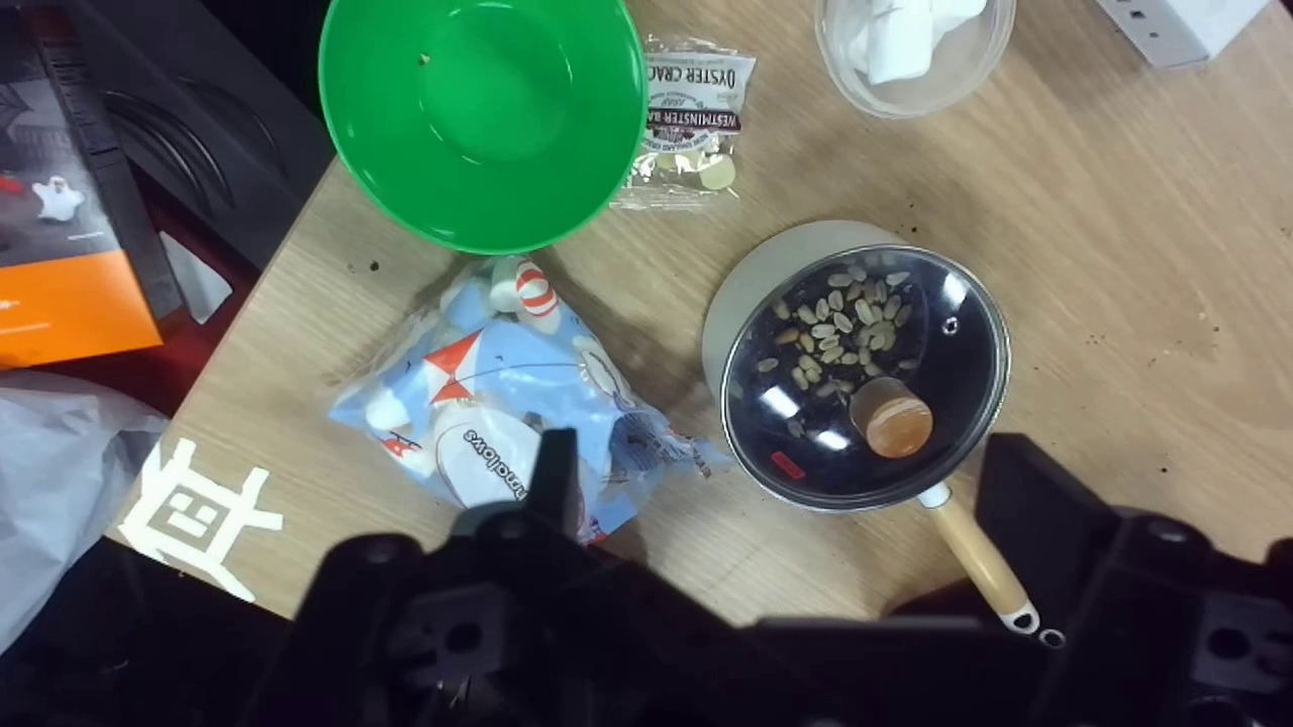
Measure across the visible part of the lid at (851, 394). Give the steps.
Actual size ≈ 16.9 cm
Edge pixels: (770, 490), (959, 267)
Size in pixels = √((959 - 770)² + (490 - 267)²) = 292 px
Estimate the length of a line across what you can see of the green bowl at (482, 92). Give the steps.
Actual size ≈ 15.4 cm
Edge pixels: (328, 127), (643, 127)
Size in pixels = 643 - 328 = 315 px
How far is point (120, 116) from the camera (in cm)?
61.2
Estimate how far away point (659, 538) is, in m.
0.568
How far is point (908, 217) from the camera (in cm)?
48.1
